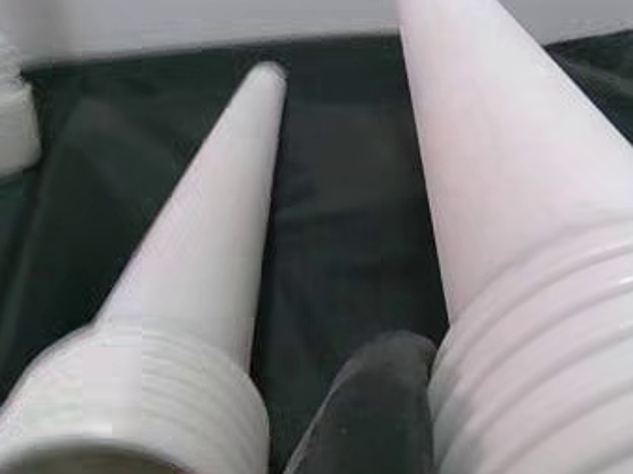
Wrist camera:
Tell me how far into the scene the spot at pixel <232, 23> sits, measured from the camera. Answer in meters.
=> around 0.457 m
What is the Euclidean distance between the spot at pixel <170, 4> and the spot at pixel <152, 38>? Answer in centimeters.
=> around 2.2 cm
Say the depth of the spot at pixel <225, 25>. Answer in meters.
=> around 0.456 m
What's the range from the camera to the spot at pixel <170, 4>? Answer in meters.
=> around 0.447 m
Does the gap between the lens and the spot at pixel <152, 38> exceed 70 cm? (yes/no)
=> no
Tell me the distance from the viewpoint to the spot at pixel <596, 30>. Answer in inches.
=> around 19.6 in
